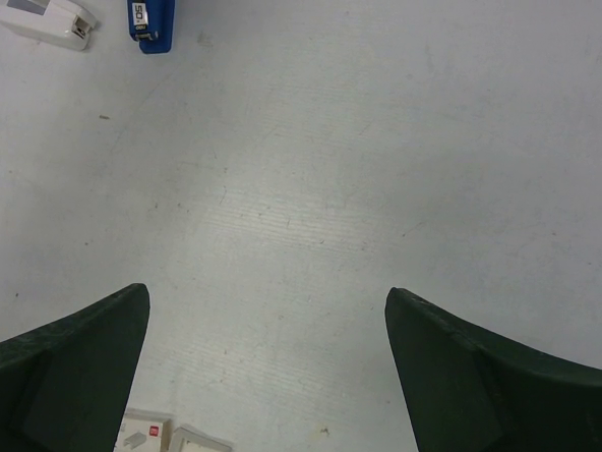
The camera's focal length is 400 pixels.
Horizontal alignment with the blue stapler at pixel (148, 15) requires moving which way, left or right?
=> Relative to the gripper, the blue stapler at pixel (148, 15) is on the left.
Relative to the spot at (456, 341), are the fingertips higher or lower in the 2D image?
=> In the 2D image, the fingertips appear higher than the spot at (456, 341).
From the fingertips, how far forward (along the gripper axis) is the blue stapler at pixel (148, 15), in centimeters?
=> The forward offset of the blue stapler at pixel (148, 15) from the gripper's fingertips along the gripper's pointing direction is 32.2 centimeters.
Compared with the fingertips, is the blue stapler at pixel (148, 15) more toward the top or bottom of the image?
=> The blue stapler at pixel (148, 15) is closer to the top edge than the fingertips.
